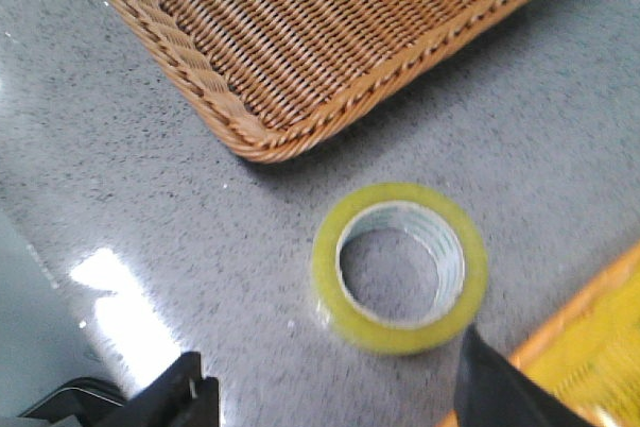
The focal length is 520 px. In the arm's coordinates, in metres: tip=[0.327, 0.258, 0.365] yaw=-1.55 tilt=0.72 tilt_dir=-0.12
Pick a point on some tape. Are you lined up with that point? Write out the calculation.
Tape: at (409, 207)
Spot straight below the gripper: (293, 418)
Offset right in the picture ≈ 0.073 m
Offset up in the picture ≈ 0.128 m
Picture right, in the arm's axes = (cos(yaw), sin(yaw)) = (cos(-1.55), sin(-1.55)) = (0.021, -1.000)
Picture up, in the arm's axes = (-sin(yaw), cos(yaw)) = (1.000, 0.021)
Move = offset right * picture right + offset up * picture up = 0.073 * (0.021, -1.000) + 0.128 * (1.000, 0.021) = (0.130, -0.070) m
Goal = tip + move = (0.327, 0.258) + (0.130, -0.070) = (0.457, 0.188) m
Length of the move = sqrt(0.130^2 + (-0.070)^2) = 0.148 m
Lined up (within 0.02 m)? 0.148 >= 0.02, so no
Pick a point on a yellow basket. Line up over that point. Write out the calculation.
Yellow basket: at (598, 355)
Spot straight below the gripper: (293, 418)
Offset right in the picture ≈ 0.207 m
Offset up in the picture ≈ 0.038 m
Picture right, in the arm's axes = (cos(yaw), sin(yaw)) = (cos(-1.55), sin(-1.55)) = (0.021, -1.000)
Picture up, in the arm's axes = (-sin(yaw), cos(yaw)) = (1.000, 0.021)
Move = offset right * picture right + offset up * picture up = 0.207 * (0.021, -1.000) + 0.038 * (1.000, 0.021) = (0.042, -0.206) m
Goal = tip + move = (0.327, 0.258) + (0.042, -0.206) = (0.369, 0.052) m
Length of the move = sqrt(0.042^2 + (-0.206)^2) = 0.210 m
Lined up before the move (within 0.02 m)? 0.210 >= 0.02, so no
